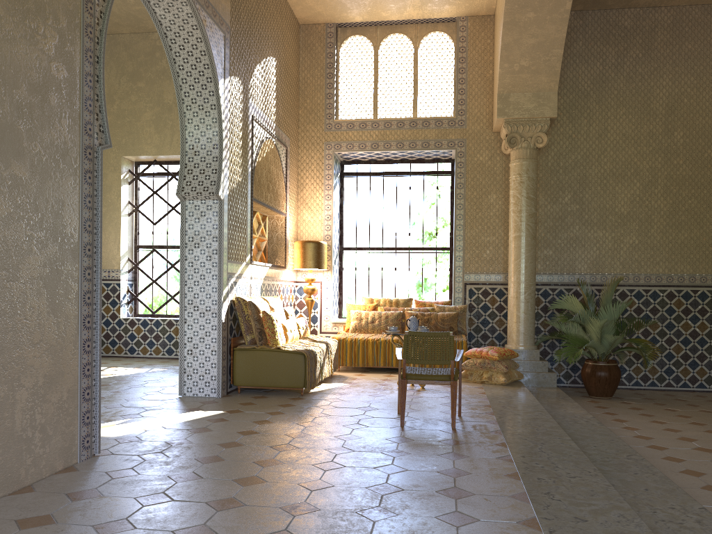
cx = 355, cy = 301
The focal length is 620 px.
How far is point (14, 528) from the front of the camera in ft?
14.1

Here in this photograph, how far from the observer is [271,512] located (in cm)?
469

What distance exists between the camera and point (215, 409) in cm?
871

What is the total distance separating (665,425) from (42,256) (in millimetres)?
9159

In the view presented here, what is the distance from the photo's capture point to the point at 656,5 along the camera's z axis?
13.3 m

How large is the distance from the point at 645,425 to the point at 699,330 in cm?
474

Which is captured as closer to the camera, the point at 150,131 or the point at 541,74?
the point at 541,74

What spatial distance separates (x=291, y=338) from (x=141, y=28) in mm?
9178

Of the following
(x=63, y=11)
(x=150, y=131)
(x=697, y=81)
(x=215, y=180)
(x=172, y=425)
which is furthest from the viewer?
(x=150, y=131)

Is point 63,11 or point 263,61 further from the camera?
point 263,61

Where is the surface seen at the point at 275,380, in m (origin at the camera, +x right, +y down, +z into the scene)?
(-1.29, 1.28, 9.90)

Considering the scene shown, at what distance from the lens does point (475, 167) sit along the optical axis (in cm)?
1396

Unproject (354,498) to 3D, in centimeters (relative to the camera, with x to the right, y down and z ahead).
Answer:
(-1, 161, 503)

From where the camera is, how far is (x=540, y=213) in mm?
13762

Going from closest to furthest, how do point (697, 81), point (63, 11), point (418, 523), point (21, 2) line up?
1. point (418, 523)
2. point (21, 2)
3. point (63, 11)
4. point (697, 81)

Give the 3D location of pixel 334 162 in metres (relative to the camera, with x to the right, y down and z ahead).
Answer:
(-0.51, -3.26, 14.45)

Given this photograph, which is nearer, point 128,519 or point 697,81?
point 128,519

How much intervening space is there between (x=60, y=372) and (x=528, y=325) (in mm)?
9675

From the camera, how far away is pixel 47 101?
5410mm

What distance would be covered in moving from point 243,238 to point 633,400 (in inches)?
320

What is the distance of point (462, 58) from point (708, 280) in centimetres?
729

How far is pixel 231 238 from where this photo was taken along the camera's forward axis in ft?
33.1

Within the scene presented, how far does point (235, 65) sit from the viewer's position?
10.1 metres
